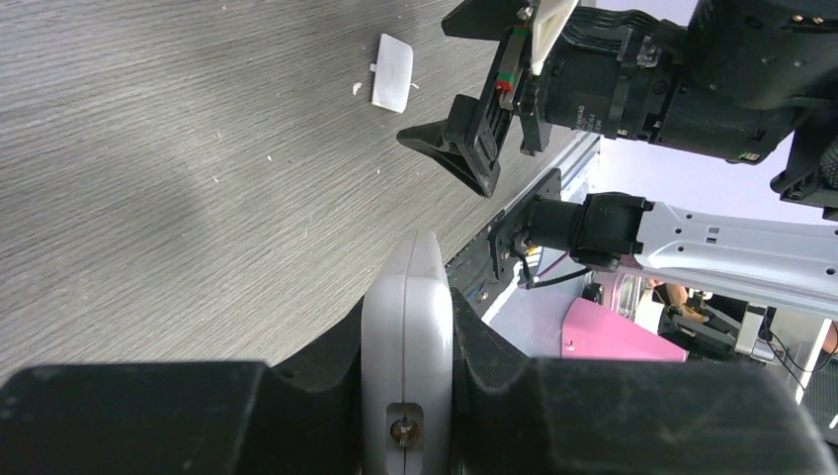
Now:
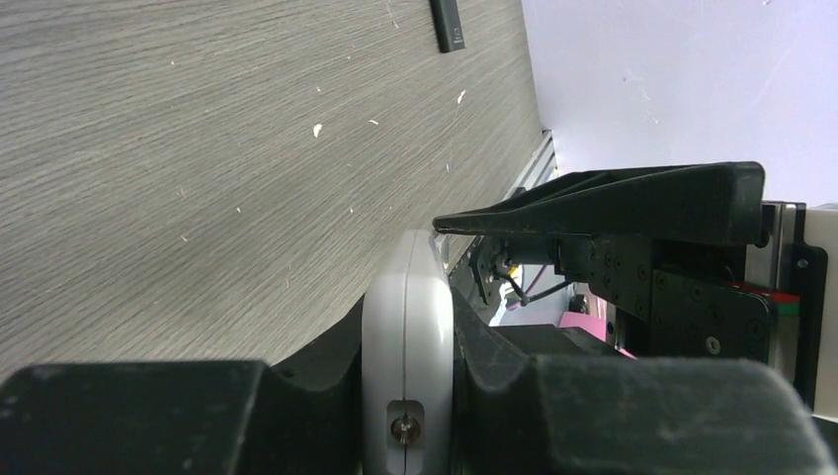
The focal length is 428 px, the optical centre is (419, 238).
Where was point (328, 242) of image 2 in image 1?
[351, 199]
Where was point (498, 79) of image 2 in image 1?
hidden
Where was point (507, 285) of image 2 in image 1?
[521, 265]
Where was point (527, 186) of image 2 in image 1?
[563, 168]
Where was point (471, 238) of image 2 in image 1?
[495, 213]
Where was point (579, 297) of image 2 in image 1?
[595, 285]
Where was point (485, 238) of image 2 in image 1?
[509, 215]
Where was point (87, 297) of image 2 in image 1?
[124, 221]
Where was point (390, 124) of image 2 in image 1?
[431, 89]
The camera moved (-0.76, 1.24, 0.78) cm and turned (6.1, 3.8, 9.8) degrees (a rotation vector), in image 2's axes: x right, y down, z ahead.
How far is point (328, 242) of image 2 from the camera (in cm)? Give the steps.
In image 1: (351, 199)
Lens distortion: small
With the camera's turn undone = (351, 199) rotated by (-6.1, -3.8, -9.8) degrees = (320, 259)
Disparity in y = 259 − 242 = 17 px
Pixels from centre = 259 − 238 = 21 px
Depth = (focal length × move down − pixels from centre × move ahead) ÷ disparity = (428 × 1.24 − 21 × 0.78) ÷ 17 = (530.72 − 16.38) ÷ 17 = 514.34 ÷ 17 = 30.3 cm
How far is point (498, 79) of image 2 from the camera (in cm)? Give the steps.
In image 1: hidden, so can't triangulate
Depth ≈ 56.6 cm
